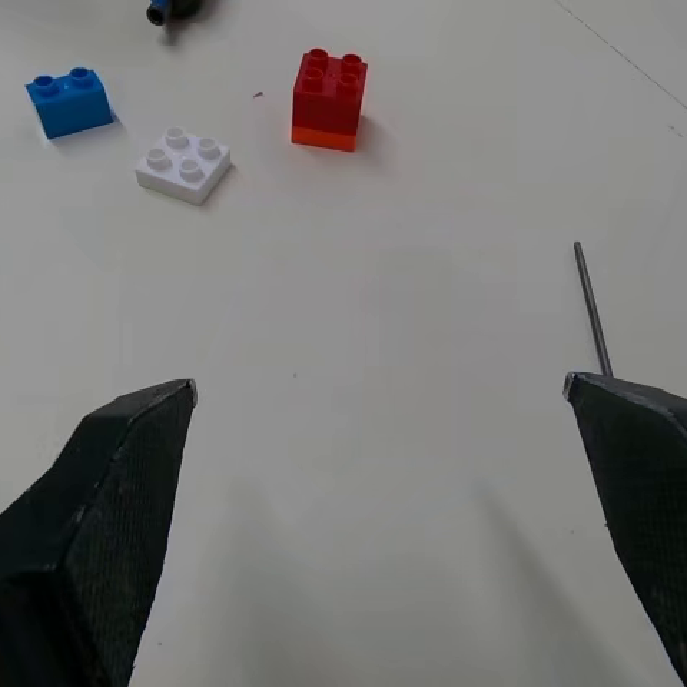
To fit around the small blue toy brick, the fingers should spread 30 mm.
